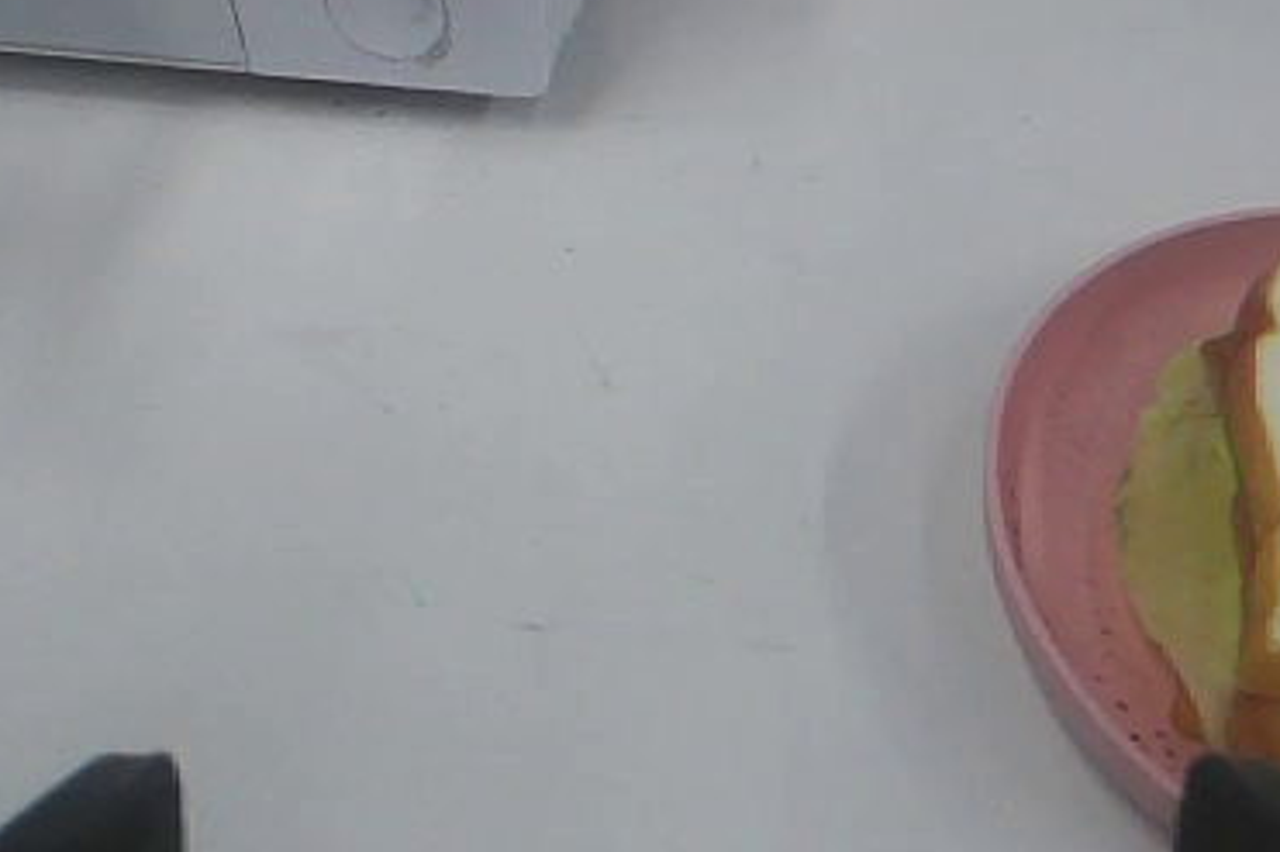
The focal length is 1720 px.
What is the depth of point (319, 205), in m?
0.517
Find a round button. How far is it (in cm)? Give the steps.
Location: (384, 5)
Edge pixels: (329, 8), (446, 8)
Apparent size = 446 − 329 = 117 px
Actual size ≈ 3.5 cm
Depth = focal length × actual size ÷ apparent size = 1720 × 3.5 ÷ 117 = 51.5 cm
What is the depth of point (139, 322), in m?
0.486
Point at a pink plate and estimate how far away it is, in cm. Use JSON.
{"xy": [1088, 360], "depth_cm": 45.4}
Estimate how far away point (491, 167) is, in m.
0.529
